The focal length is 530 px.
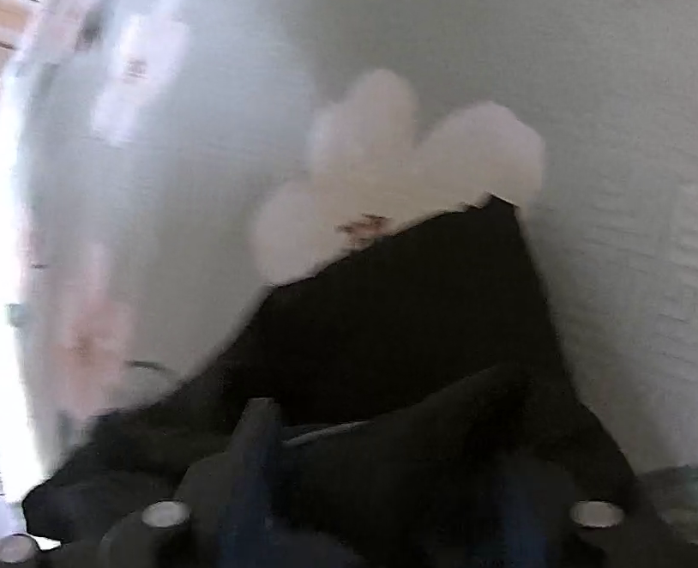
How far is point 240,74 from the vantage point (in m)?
0.412

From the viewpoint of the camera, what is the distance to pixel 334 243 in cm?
32.9

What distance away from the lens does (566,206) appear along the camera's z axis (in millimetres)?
239

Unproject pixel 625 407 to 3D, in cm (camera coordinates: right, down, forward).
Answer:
(12.5, 5.7, 21.2)

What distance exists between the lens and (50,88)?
0.793 meters

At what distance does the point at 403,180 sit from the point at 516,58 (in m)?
0.097

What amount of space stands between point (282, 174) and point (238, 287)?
0.291 ft

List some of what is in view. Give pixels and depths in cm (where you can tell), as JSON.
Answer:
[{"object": "white flower", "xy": [400, 171], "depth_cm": 30.4}, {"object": "garment", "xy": [426, 342]}]

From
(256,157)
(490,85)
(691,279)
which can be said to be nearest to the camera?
(691,279)

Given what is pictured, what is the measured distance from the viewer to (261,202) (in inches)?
14.81

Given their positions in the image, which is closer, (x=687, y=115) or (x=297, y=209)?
(x=687, y=115)

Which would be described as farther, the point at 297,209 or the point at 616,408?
the point at 297,209

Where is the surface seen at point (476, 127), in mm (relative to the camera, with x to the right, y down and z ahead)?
(69, -86, 274)

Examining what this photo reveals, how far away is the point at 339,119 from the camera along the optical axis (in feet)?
1.107

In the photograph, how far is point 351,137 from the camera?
0.330 m

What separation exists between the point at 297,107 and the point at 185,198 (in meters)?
0.139

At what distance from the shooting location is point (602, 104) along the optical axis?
228mm

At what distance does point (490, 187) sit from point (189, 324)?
0.887 ft
